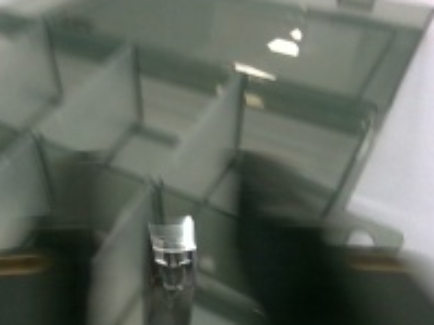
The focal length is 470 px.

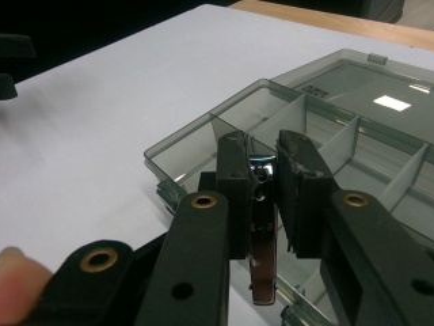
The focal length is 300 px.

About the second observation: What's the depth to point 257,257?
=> 10.1cm.
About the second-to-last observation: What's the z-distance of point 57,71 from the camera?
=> Its depth is about 22.4cm.
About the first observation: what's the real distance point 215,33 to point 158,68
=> Estimated: 8.7cm.
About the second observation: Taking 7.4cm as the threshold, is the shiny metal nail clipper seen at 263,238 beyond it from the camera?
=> Yes.
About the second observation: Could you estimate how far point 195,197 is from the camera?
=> It's about 7.8cm away.
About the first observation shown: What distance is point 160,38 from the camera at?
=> Roughly 27.2cm from the viewpoint.
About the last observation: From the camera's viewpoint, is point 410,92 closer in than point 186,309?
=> No.
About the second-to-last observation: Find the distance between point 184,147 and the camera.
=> Close to 15.3cm.
